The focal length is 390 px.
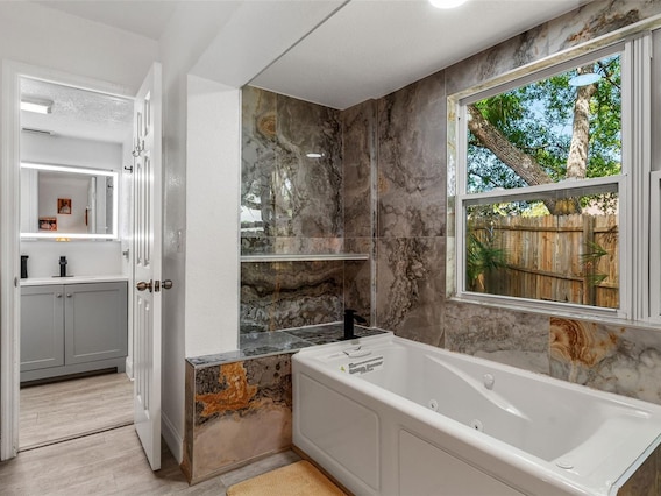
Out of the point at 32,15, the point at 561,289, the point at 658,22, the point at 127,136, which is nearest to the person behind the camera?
the point at 658,22

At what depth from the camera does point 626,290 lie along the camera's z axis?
167 centimetres

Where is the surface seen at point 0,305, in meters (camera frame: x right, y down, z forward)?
(-1.90, 0.33, 2.31)

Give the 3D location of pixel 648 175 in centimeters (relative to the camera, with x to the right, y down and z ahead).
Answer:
(137, -31, 160)

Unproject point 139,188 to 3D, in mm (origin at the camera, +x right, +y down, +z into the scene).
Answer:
(-1198, -376, 2472)

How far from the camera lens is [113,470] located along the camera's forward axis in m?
2.13

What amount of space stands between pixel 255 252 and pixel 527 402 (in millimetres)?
1890

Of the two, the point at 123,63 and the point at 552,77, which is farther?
the point at 123,63

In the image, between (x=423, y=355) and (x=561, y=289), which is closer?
(x=561, y=289)

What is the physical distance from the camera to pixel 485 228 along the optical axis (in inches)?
90.0

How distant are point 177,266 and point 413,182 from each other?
5.22ft

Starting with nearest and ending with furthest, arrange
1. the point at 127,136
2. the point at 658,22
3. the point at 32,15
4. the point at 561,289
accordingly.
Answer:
1. the point at 658,22
2. the point at 561,289
3. the point at 32,15
4. the point at 127,136

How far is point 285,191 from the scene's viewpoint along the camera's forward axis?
2.89 metres

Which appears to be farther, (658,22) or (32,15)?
(32,15)

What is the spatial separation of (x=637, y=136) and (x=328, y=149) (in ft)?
6.64

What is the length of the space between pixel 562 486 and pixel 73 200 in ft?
15.3

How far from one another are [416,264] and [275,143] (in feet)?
4.38

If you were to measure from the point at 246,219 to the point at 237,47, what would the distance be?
1.18m

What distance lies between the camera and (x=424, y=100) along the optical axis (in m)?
2.52

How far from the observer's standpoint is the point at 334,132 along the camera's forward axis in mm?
3136

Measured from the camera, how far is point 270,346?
2.39m

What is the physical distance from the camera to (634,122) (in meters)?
1.64

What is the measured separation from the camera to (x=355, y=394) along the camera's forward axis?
181 cm
